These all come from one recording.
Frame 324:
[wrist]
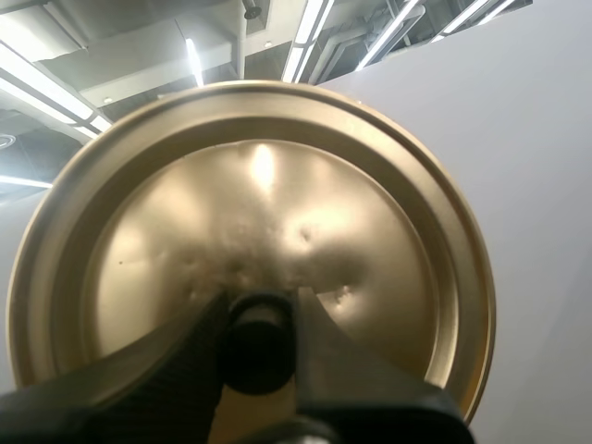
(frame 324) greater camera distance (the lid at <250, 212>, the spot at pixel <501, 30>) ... The spot at pixel <501, 30>
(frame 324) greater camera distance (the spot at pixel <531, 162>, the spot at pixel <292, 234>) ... The spot at pixel <531, 162>
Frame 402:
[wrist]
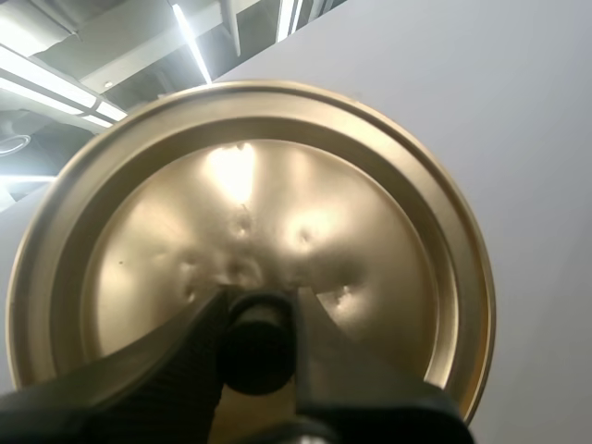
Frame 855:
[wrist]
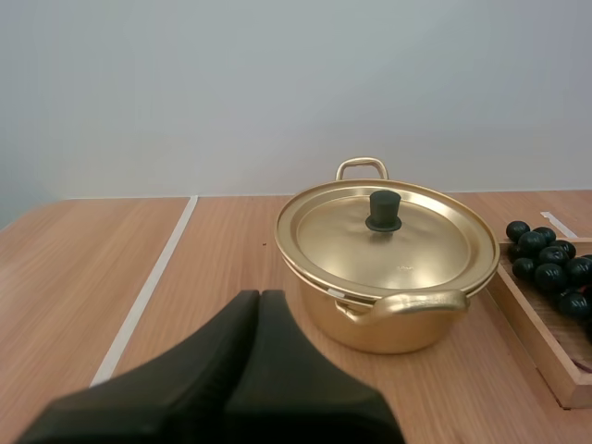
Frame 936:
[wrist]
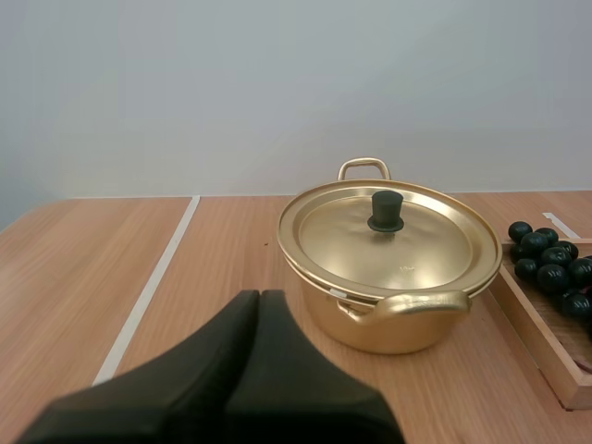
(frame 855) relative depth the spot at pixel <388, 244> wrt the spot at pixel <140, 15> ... -12 cm
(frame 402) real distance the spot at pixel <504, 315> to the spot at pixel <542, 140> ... 24 cm
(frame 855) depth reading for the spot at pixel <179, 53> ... 41 cm
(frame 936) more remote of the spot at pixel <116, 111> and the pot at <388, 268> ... The spot at pixel <116, 111>
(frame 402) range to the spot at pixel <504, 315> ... 48 cm
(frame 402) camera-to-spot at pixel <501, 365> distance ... 49 cm
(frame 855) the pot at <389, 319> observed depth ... 21 cm
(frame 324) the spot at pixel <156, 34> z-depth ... 243 cm
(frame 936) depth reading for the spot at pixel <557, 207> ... 46 cm
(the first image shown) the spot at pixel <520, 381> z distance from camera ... 48 cm
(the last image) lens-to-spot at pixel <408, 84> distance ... 42 cm
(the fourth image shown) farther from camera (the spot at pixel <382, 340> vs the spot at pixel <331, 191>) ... The spot at pixel <331, 191>
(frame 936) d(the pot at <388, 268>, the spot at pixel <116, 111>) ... 39 cm
